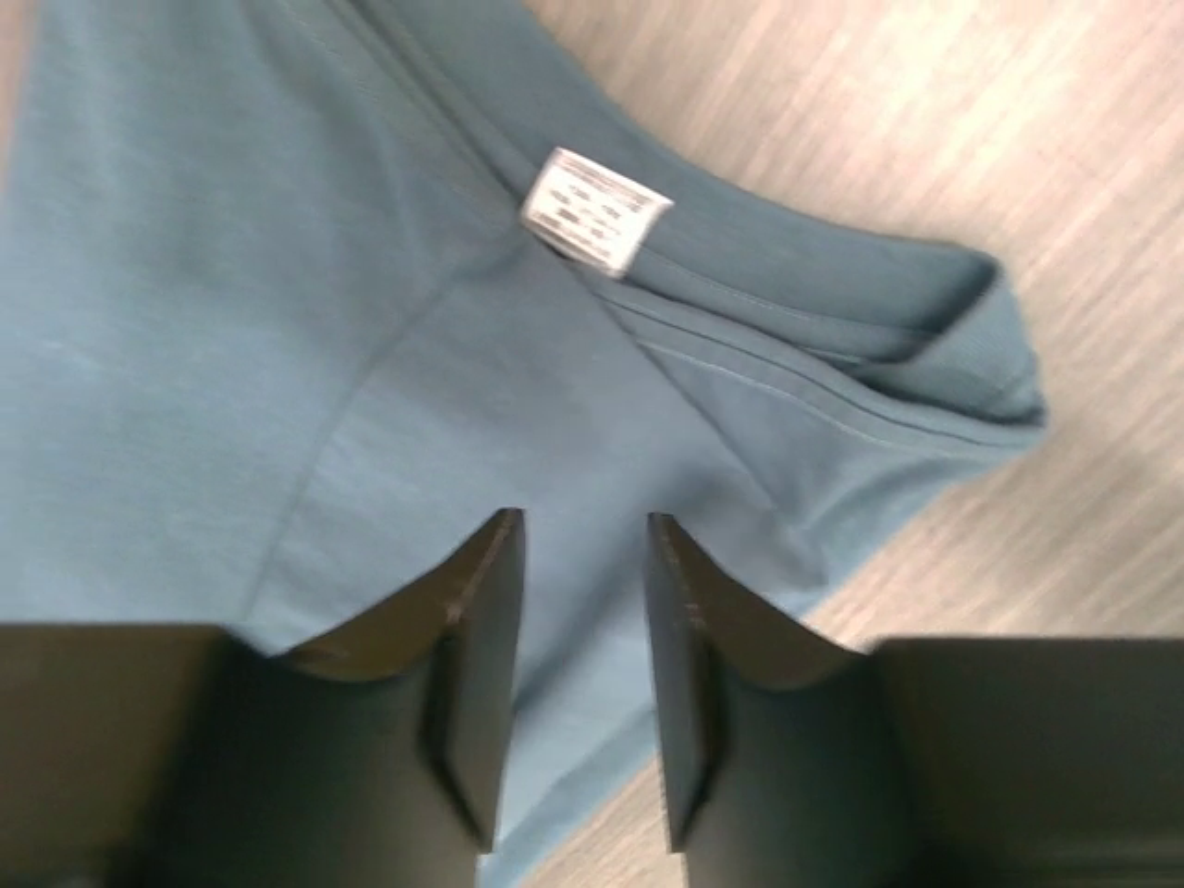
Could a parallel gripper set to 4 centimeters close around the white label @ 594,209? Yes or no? yes
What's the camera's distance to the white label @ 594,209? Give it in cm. about 16.6 centimeters
